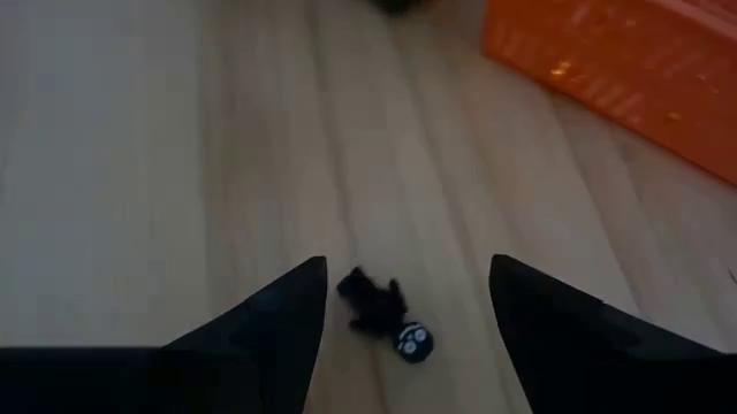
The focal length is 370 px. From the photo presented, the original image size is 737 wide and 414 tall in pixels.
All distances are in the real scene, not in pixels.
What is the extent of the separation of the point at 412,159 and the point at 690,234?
11.5 centimetres

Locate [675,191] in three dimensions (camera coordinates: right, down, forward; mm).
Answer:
(126, -8, 154)

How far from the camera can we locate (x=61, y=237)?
0.131m

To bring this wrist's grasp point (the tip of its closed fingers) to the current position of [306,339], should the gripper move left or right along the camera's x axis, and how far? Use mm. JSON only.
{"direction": "left", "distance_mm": 25}

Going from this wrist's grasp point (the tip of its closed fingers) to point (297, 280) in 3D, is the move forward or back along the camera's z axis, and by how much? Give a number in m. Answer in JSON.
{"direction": "back", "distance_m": 0.021}

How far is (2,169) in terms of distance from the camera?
0.137 metres

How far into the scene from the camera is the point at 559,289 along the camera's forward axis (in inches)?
3.24

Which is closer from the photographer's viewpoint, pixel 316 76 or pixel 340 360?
pixel 340 360

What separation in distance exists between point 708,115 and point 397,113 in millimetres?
109

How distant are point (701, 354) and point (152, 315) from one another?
5.56 inches

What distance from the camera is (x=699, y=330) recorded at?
5.32 inches

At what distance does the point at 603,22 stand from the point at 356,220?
0.105 meters

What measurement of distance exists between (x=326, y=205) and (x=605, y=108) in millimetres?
120

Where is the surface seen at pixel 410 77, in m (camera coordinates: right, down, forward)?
(0.017, -0.058, 0.163)

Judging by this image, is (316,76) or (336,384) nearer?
(336,384)

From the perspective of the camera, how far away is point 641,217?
0.488ft

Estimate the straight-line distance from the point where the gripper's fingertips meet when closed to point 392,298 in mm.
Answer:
22

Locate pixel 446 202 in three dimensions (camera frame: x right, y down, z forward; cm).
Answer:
(2.9, -0.3, 14.5)

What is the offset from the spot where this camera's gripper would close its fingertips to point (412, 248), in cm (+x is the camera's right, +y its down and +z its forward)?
(0.5, -0.4, 2.9)

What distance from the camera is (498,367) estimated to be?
126 mm

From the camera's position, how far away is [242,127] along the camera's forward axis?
0.492 ft

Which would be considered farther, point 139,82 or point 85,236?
point 139,82

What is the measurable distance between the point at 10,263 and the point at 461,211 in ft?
0.524

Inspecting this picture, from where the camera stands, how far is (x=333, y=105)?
0.156 meters

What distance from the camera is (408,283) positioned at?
0.134 m
